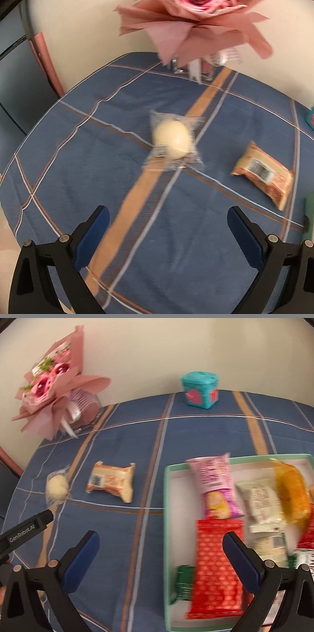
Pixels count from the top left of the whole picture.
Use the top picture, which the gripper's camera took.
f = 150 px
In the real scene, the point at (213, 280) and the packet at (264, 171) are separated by 160 millimeters, point to point.
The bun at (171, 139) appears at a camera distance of 203 millimeters.
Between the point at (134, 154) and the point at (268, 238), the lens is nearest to the point at (268, 238).
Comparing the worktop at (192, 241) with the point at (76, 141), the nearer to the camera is the worktop at (192, 241).
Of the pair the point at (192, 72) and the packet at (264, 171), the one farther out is the point at (192, 72).
